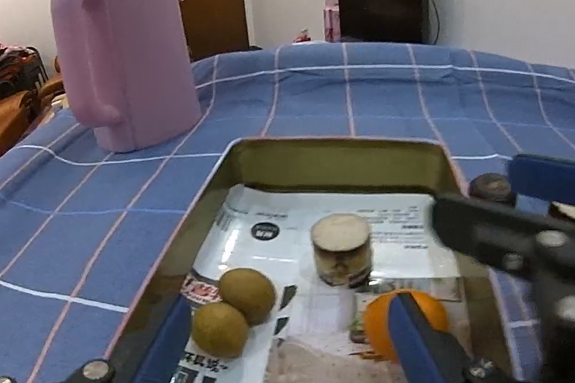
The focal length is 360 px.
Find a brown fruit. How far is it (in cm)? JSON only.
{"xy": [247, 291], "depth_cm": 16.6}
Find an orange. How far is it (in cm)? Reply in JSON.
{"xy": [377, 312], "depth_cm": 15.0}
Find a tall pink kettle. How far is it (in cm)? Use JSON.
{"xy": [119, 34], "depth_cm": 29.9}
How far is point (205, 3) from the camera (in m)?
3.707
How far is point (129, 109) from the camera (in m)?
0.342
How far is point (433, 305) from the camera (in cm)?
14.5
